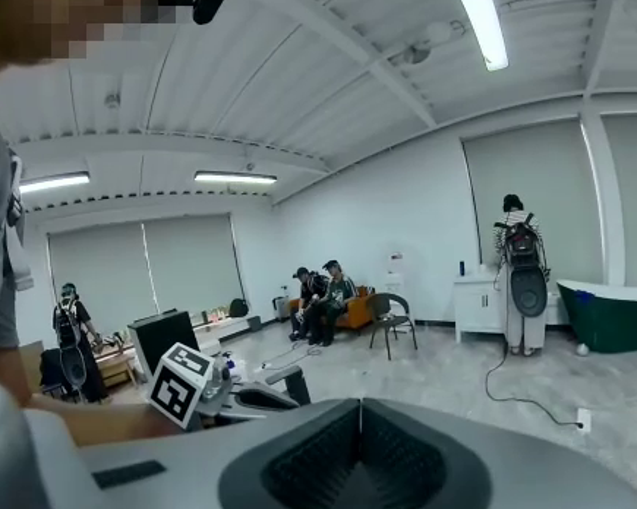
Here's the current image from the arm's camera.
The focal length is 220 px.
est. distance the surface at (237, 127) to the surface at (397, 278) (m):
2.7
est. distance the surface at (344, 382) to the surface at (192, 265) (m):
3.8
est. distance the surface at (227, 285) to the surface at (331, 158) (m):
3.2
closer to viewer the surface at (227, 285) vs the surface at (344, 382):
surface at (344, 382)
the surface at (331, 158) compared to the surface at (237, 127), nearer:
surface at (237, 127)
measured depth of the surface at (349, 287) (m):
3.3
